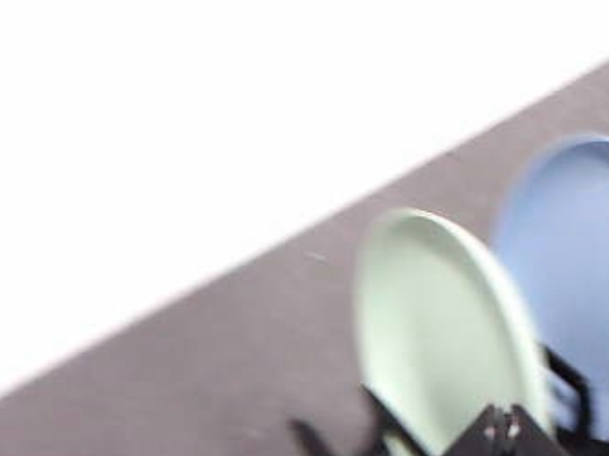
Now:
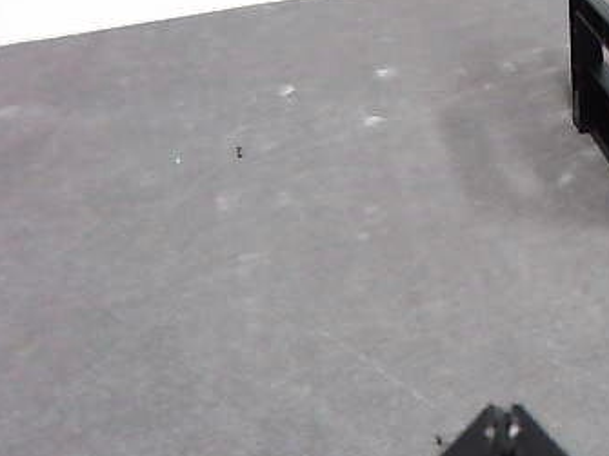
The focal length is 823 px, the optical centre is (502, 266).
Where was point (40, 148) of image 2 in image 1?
out of view
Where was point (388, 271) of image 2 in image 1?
out of view
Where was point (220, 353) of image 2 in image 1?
out of view
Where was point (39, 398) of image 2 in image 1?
out of view
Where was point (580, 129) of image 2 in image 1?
out of view
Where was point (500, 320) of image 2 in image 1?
out of view
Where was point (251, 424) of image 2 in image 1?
out of view
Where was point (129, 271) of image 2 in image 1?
out of view
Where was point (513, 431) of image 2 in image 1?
on the gripper
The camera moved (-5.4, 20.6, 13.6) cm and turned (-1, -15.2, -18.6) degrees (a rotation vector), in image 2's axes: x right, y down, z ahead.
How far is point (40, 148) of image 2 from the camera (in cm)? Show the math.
Same point in image 1: out of view, so can't triangulate
Depth ≈ 49.0 cm
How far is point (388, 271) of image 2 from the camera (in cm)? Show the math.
Same point in image 1: out of view, so can't triangulate
Depth ≈ 35.5 cm
